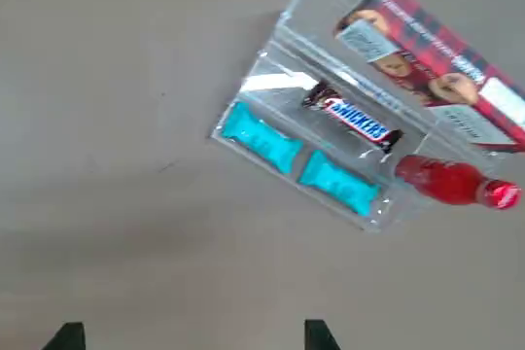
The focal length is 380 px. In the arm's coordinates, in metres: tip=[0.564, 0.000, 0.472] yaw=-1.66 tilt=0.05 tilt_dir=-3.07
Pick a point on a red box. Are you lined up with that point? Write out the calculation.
Red box: pixel (400, 38)
Spot straight below the gripper: (212, 177)
Gap right in the picture ≈ 0.189 m
Gap up in the picture ≈ 0.165 m
Picture right, in the arm's axes = (cos(yaw), sin(yaw)) = (cos(-1.66), sin(-1.66)) = (-0.089, -0.996)
Picture up, in the arm's axes = (-sin(yaw), cos(yaw)) = (0.996, -0.089)
Move = gap right × picture right + gap up × picture up = 0.189 × (-0.089, -0.996) + 0.165 × (0.996, -0.089) = (0.148, -0.203) m
Goal = tip + move = (0.564, 0.000) + (0.148, -0.203) = (0.712, -0.203) m
Length of the move = √(0.148² + (-0.203)²) = 0.251 m
Lined up (within 0.02 m)? 0.251 ≥ 0.02, so no
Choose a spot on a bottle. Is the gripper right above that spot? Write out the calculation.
Bottle: pixel (452, 183)
Spot straight below the gripper: (212, 177)
Gap right in the picture ≈ 0.274 m
Gap up in the picture ≈ 0.016 m
Picture right, in the arm's axes = (cos(yaw), sin(yaw)) = (cos(-1.66), sin(-1.66)) = (-0.089, -0.996)
Picture up, in the arm's axes = (-sin(yaw), cos(yaw)) = (0.996, -0.089)
Move = gap right × picture right + gap up × picture up = 0.274 × (-0.089, -0.996) + 0.016 × (0.996, -0.089) = (-0.008, -0.274) m
Goal = tip + move = (0.564, 0.000) + (-0.008, -0.274) = (0.556, -0.274) m
Length of the move = √((-0.008)² + (-0.274)²) = 0.274 m
Lined up (within 0.02 m)? 0.274 ≥ 0.02, so no
